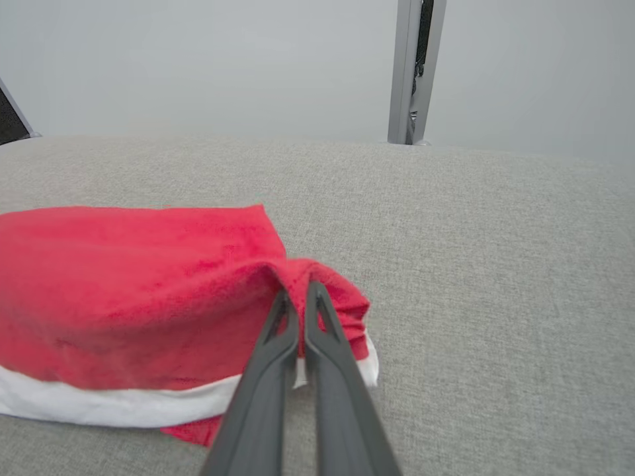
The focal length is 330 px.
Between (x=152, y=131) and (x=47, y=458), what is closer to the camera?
(x=47, y=458)

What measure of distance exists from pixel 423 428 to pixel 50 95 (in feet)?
3.498

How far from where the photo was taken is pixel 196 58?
0.649 meters

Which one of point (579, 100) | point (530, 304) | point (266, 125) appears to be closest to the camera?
point (530, 304)

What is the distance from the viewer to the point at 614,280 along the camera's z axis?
7.72 inches

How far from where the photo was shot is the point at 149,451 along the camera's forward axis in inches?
5.28

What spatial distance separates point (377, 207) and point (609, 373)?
0.550 feet

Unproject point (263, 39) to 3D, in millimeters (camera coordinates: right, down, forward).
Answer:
(-98, -353, 600)

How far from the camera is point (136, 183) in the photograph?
0.319m

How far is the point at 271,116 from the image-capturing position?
68.5 centimetres

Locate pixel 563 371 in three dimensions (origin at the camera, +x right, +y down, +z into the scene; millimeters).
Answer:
(118, 64, 155)

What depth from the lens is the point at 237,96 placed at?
677mm

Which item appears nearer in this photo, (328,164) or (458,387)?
(458,387)

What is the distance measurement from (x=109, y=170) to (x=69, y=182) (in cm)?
4.3

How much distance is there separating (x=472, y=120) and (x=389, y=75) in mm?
169

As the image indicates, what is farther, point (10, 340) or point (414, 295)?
point (414, 295)

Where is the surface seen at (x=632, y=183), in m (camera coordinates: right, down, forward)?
(0.263, -0.046, 0.282)

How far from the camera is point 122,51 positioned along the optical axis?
674 mm

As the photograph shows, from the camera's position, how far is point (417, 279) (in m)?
0.202

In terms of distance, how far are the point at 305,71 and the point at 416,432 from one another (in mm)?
621

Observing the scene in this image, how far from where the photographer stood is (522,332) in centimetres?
17.2

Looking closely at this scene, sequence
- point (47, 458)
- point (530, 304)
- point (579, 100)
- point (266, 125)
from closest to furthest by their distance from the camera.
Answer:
point (47, 458), point (530, 304), point (579, 100), point (266, 125)

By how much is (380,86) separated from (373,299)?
518mm
